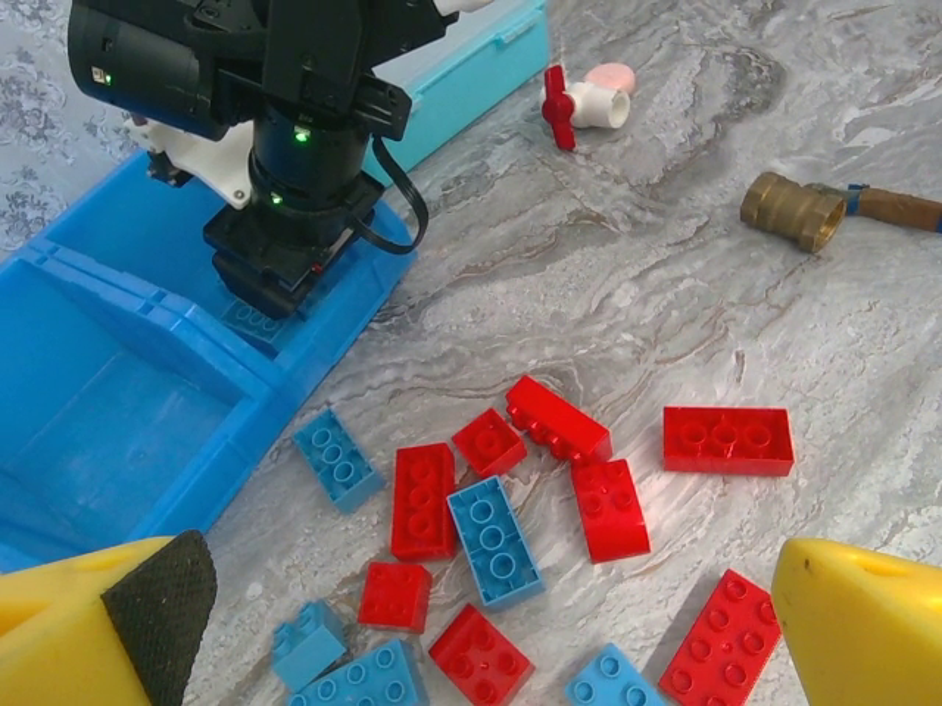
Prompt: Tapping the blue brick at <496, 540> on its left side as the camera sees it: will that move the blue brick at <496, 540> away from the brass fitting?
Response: no

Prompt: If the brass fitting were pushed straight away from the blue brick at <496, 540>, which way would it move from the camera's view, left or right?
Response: right

